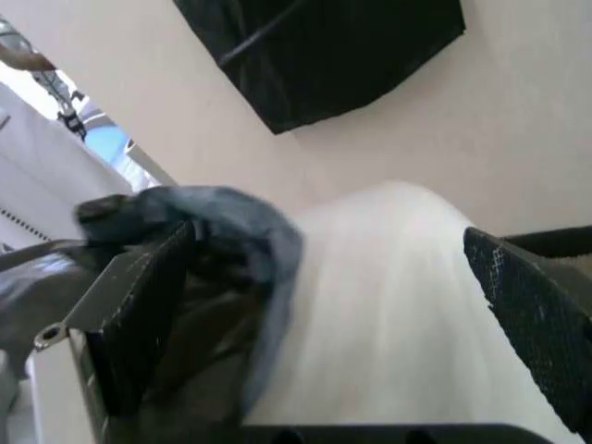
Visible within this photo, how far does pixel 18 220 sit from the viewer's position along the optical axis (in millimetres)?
985

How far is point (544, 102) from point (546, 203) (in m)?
0.164

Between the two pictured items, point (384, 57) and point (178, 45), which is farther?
point (178, 45)

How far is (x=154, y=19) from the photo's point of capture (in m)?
0.463

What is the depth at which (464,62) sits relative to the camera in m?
0.366

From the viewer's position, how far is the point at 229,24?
38.4 cm

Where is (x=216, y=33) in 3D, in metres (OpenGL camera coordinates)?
(-0.102, 0.194, -0.403)

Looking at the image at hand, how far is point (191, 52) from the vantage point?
48.4 cm

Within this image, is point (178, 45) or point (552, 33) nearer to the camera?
point (552, 33)

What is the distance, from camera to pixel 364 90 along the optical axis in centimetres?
36.3

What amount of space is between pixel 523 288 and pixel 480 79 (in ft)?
1.195

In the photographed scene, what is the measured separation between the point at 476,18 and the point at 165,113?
54.4cm

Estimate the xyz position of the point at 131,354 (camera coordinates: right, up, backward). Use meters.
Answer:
(-0.042, -0.025, -0.078)

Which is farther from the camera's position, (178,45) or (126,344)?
(178,45)

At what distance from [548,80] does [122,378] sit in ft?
1.541

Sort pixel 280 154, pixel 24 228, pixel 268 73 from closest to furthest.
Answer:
pixel 268 73 < pixel 280 154 < pixel 24 228

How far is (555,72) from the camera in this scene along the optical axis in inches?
13.44

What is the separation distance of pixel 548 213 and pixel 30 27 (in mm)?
956

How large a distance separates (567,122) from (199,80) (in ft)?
1.776

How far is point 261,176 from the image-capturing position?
0.652 metres

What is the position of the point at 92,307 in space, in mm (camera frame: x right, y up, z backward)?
(-50, -15, -74)

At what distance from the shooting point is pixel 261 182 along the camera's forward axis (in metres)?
0.666

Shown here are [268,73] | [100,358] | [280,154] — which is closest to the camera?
[100,358]
